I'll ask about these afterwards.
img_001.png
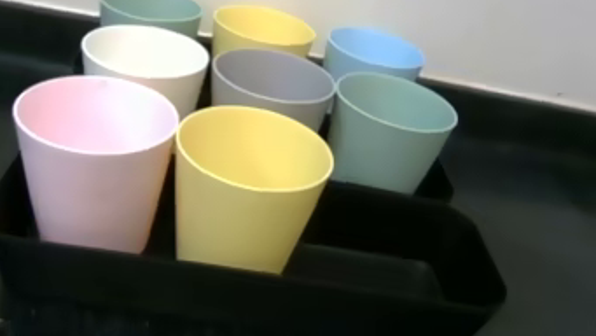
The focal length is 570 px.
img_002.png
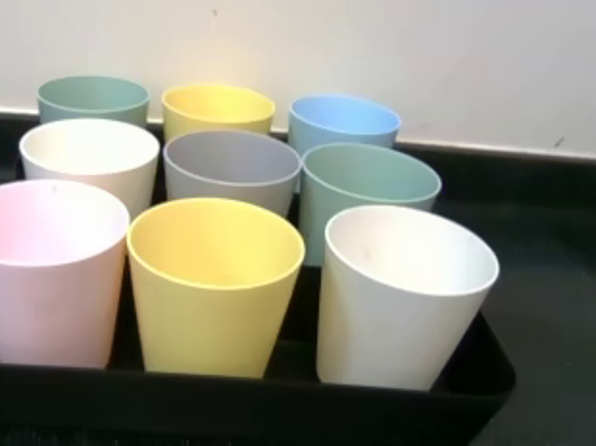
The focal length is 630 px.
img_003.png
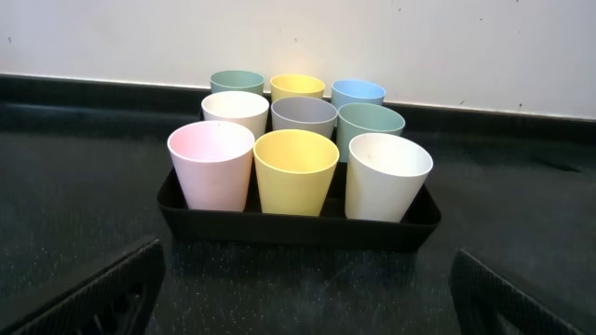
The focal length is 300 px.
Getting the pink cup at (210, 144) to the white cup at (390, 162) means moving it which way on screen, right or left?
right

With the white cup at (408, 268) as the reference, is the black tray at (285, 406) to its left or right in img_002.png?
left

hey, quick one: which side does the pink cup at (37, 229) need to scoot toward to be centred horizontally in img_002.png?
right

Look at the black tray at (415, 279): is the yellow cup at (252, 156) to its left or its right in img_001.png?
left

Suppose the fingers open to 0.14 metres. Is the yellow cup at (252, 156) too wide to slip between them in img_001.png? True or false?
False

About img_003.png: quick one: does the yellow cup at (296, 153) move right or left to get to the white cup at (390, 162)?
right

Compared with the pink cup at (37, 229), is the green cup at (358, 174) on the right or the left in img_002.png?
right

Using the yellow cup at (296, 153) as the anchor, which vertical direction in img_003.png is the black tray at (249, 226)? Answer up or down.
down

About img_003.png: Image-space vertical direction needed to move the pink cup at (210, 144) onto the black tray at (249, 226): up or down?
down

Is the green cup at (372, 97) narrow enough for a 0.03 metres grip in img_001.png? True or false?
False

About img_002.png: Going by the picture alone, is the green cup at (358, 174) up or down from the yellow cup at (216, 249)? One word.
up

